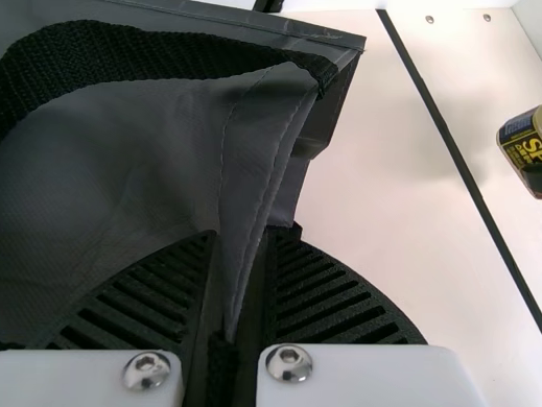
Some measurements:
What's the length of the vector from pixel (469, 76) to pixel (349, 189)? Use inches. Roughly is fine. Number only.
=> 12
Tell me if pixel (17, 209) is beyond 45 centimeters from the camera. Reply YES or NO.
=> NO.
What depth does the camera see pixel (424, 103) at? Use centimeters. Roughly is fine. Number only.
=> 52
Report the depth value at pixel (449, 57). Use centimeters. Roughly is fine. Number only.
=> 57
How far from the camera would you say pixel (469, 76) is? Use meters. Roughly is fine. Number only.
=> 0.57
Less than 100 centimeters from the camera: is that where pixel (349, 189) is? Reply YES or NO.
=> YES.
